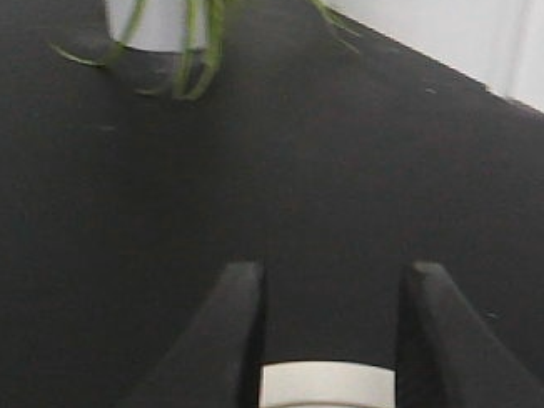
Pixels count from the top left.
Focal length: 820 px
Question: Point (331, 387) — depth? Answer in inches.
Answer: roughly 11.5 in

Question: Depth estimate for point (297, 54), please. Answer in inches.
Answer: roughly 42.9 in

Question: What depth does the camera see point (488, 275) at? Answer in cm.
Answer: roughly 66.7 cm

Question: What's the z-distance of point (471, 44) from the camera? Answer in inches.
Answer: roughly 41.7 in

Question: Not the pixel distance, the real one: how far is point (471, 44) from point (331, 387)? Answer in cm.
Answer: roughly 84.8 cm

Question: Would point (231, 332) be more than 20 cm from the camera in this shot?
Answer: no

